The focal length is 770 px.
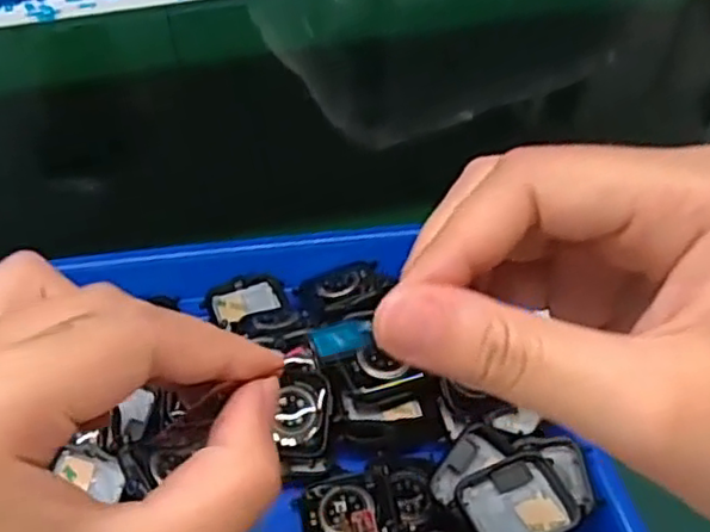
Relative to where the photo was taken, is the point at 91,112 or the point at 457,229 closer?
the point at 457,229

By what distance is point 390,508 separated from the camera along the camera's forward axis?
0.327 metres

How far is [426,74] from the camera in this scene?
33.02 inches

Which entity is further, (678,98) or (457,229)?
(678,98)

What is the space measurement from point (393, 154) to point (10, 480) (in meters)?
1.378

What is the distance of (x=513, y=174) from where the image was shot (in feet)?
0.560

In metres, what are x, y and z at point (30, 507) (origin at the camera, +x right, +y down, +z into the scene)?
(-0.056, 0.042, 0.125)

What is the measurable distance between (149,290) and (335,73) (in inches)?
21.08

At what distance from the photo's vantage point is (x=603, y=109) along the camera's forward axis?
1.594 m

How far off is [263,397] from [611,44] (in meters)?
0.822

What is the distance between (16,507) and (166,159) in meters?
1.067

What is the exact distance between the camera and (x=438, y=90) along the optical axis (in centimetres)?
86.4

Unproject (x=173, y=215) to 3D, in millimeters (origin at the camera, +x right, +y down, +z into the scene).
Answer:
(-283, -78, 1175)

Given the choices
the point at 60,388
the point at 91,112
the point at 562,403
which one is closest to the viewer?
the point at 60,388

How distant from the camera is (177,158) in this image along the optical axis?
114.1 cm

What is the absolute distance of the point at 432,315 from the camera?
16.4cm

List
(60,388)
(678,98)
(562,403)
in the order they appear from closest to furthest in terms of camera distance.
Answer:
1. (60,388)
2. (562,403)
3. (678,98)

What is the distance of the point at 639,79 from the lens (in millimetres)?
1419

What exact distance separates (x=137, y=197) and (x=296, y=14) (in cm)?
39.9

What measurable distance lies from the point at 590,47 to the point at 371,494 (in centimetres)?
69.1

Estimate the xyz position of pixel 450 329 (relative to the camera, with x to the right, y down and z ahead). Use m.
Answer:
(0.019, 0.013, 0.164)

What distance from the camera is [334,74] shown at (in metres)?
0.890

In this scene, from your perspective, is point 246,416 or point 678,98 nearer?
point 246,416
